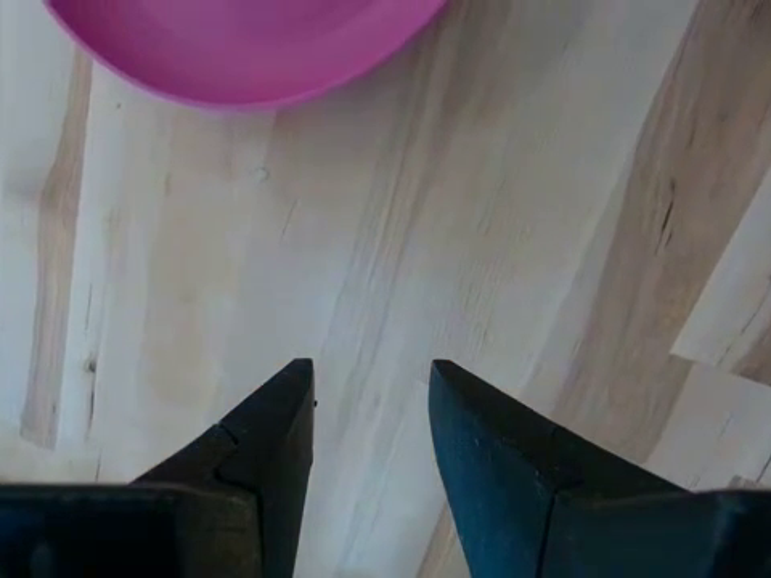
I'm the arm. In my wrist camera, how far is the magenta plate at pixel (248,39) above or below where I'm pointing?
Up: 8.0 centimeters.
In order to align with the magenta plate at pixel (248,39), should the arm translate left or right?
Left.
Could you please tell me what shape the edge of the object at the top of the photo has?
Its visible edge is curved and rounded.
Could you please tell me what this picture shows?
It shows a close view of a wood-patterned surface with part of a bright pink, plate-like object at the top and two dark gripper fingers at the bottom.
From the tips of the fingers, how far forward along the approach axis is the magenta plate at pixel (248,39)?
About 12.7 centimeters.
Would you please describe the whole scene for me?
The camera looks down at a pale wood-patterned surface with brown streaks and darker planks. Part of a smooth magenta dish enters from the top edge, and two dark gripper fingers reach in from the bottom. Nothing is held between the fingers.
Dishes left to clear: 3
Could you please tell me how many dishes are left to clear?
3 dishes
